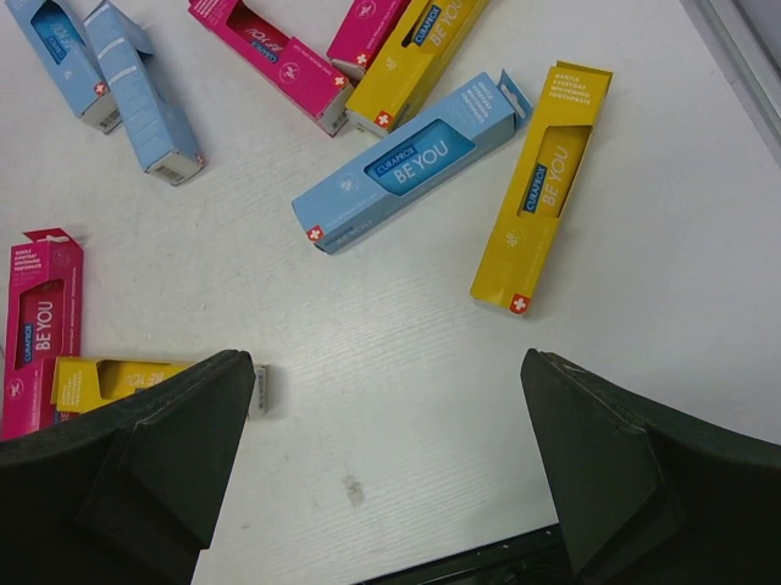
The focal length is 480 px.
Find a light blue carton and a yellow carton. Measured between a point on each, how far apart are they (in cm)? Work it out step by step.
Light blue carton: pixel (452, 134), depth ≈ 31.7 cm
Yellow carton: pixel (576, 90), depth ≈ 29.2 cm
Difference in the image plane ≈ 7.6 cm
Depth difference = 31.7 − 29.2 = 2.5 cm
Straight-line distance = √(difference in the image plane² + depth difference²) = √(7.6² + 2.5²) = 8.0 cm
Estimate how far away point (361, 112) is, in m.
0.322
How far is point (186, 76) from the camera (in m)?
0.411
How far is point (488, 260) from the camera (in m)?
0.290
